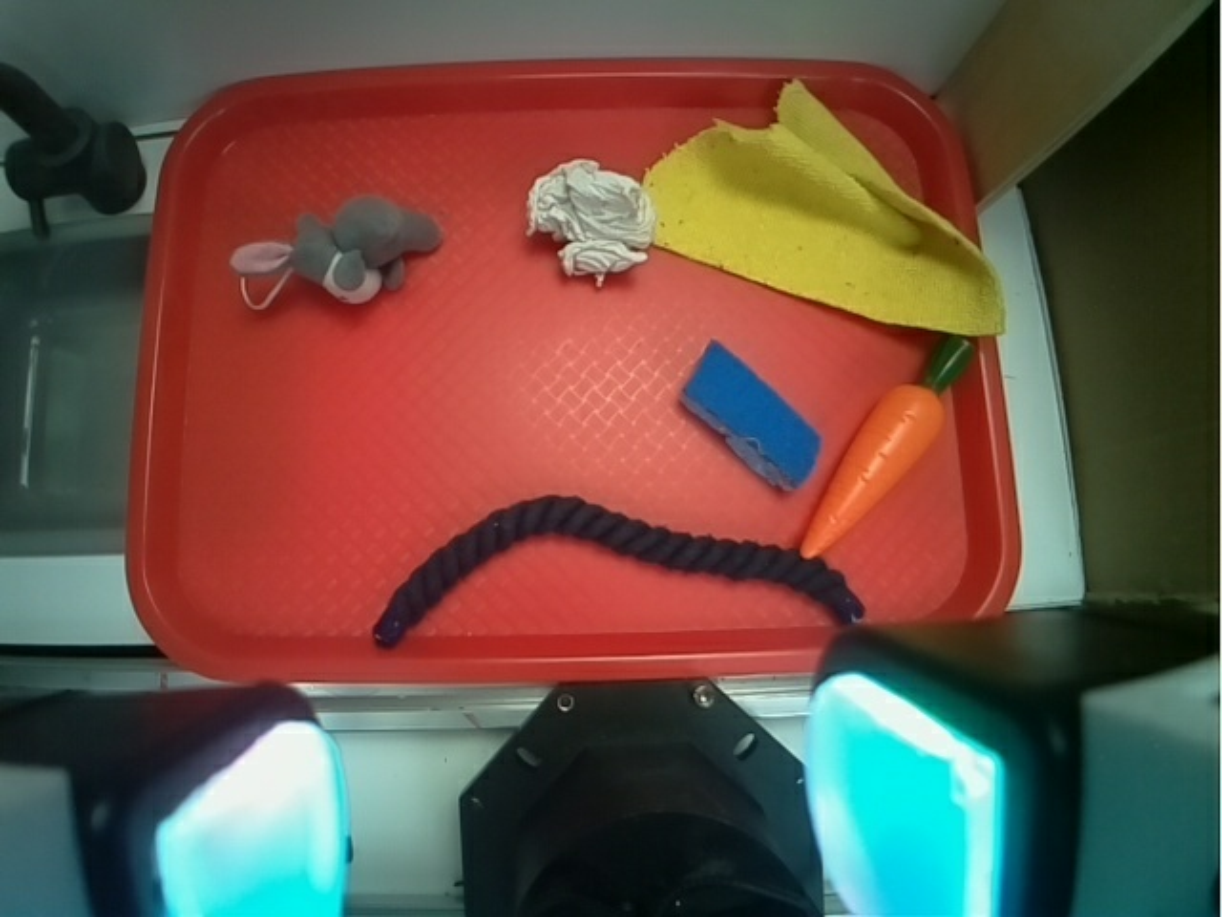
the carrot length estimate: 12.2 centimeters
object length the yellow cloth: 15.4 centimeters
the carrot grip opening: 3.0 centimeters
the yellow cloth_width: 8.2 centimeters
